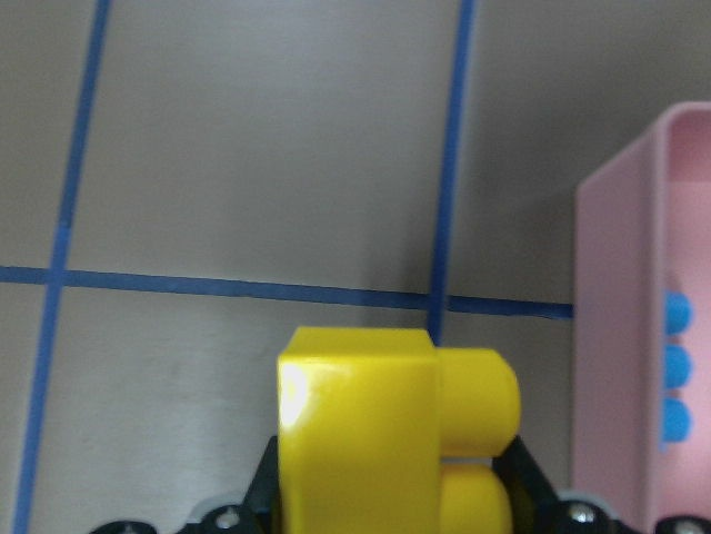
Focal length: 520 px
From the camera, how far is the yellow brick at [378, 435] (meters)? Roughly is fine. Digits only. 0.13
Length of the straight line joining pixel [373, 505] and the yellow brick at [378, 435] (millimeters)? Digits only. 17
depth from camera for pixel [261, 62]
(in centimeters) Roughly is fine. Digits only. 33
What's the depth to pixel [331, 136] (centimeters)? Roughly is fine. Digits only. 33
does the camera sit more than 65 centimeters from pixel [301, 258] no
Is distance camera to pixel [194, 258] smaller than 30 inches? yes
